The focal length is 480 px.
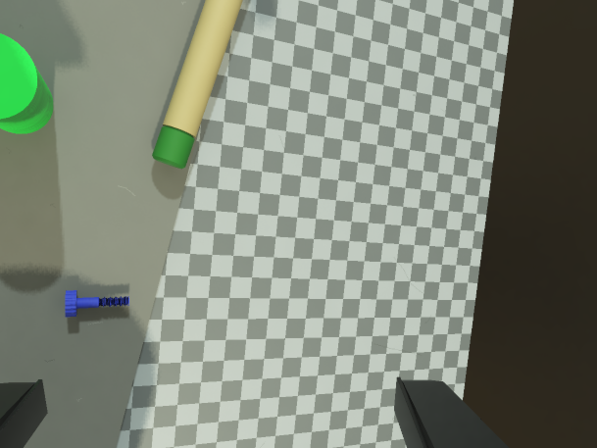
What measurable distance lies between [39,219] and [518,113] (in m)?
0.541

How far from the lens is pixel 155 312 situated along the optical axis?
0.638 ft

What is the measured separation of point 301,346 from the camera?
222mm

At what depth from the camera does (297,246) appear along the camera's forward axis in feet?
0.708

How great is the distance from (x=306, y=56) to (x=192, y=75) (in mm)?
56

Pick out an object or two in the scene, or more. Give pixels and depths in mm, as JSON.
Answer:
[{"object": "cylinder", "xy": [11, 86], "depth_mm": 123}, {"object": "bolt", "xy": [89, 302], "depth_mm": 176}, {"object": "marker", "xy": [197, 77], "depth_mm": 177}]

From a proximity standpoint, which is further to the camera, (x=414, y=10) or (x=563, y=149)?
(x=563, y=149)

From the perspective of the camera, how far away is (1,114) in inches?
4.84

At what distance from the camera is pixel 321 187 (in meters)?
0.218

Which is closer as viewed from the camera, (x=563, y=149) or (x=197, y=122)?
(x=197, y=122)

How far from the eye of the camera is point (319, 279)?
222mm

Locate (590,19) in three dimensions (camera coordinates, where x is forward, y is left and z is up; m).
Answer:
(0.490, -0.294, 0.206)

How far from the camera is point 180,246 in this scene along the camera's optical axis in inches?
7.71

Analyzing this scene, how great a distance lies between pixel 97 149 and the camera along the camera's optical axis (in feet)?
0.584

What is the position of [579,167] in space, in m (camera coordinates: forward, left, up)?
(0.489, -0.283, 0.057)

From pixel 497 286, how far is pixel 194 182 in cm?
48.1

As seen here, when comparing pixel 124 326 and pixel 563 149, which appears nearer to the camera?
pixel 124 326

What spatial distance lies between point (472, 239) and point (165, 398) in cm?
16.9
